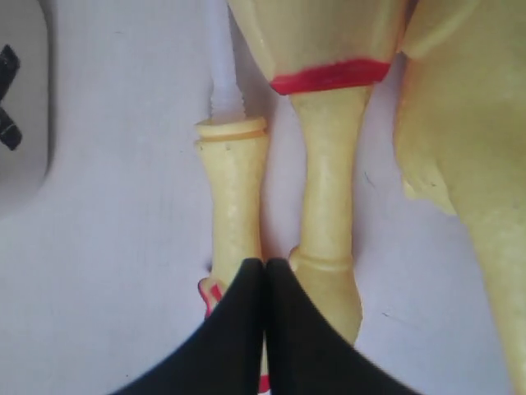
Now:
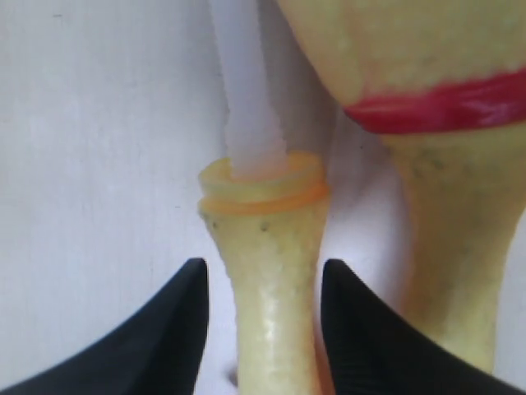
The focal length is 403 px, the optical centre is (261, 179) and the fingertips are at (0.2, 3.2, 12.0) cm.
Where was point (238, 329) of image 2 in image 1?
[213, 215]
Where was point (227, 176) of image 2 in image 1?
[210, 123]
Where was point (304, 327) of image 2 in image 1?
[251, 213]
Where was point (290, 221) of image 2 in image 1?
[243, 145]
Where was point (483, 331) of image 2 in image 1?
[340, 203]
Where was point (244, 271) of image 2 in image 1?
[216, 175]
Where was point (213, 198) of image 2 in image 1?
[201, 135]
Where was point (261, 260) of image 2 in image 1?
[226, 167]
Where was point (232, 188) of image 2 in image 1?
[212, 128]
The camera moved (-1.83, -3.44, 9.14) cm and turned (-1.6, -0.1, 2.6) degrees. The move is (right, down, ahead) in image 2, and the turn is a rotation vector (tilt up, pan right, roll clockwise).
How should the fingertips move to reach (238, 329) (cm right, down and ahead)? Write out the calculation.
In image 1: (213, 215)
Lens distortion: small
With the camera's turn undone = (213, 215) rotated by (1.6, 0.1, -2.6) degrees = (215, 206)
Disparity in y = 206 - 329 = -123 px
Pixels from centre = 206 - 179 = 27 px
Depth = (focal length · move down - pixels from centre · move ahead) / disparity = (403 · (-3.44) - 27 · 9.14) / (-123) = (-1386.32 - 246.78) / (-123) = -1633.1 / (-123) = 13.3 cm
Right of the camera = (x - centre x) · depth / focal length = (238 - 261) · 13.3 / 403 = -0.8 cm
Down from the camera = (y - centre y) · depth / focal length = (329 - 179) · 13.3 / 403 = 5.0 cm
Offset = (right, down, depth) - fingertips = (-0.8, 5.0, 13.3) - (0.2, 3.2, 12.0) = (-1.0, 1.8, 1.3) cm
Between the fingers? no
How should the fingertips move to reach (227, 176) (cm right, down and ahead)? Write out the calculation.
In image 1: (210, 123)
Lens distortion: small
With the camera's turn undone = (210, 123) rotated by (1.6, 0.1, -2.6) degrees = (208, 114)
Disparity in y = 114 - 176 = -62 px
Pixels from centre = 114 - 179 = -65 px
Depth = (focal length · move down - pixels from centre · move ahead) / disparity = (403 · (-3.44) - (-65) · 9.14) / (-62) = (-1386.32 - (-594.1)) / (-62) = -792.22 / (-62) = 12.8 cm
Right of the camera = (x - centre x) · depth / focal length = (227 - 261) · 12.8 / 403 = -1.1 cm
Down from the camera = (y - centre y) · depth / focal length = (176 - 179) · 12.8 / 403 = -0.1 cm
Offset = (right, down, depth) - fingertips = (-1.1, -0.1, 12.8) - (0.2, 3.2, 12.0) = (-1.3, -3.3, 0.8) cm
Between the fingers? no
